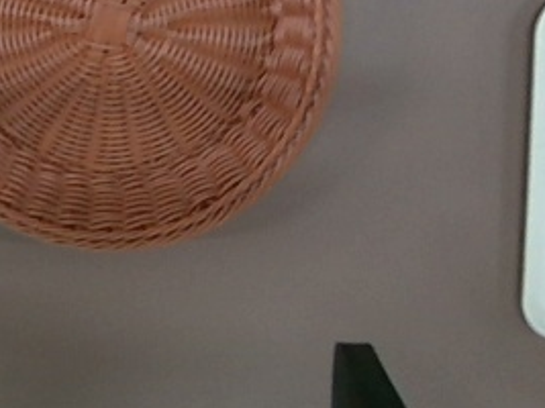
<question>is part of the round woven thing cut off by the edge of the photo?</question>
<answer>yes, it runs off the top and left edges.</answer>
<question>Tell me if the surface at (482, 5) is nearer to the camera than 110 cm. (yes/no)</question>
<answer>yes</answer>
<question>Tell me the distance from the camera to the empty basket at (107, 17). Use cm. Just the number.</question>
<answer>51.7</answer>
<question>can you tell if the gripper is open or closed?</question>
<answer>can't tell from this view</answer>
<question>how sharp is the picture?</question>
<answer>a bit soft and blurry</answer>
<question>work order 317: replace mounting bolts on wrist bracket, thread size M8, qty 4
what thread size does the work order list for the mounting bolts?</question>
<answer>the work order lists M8 for the bolts.</answer>
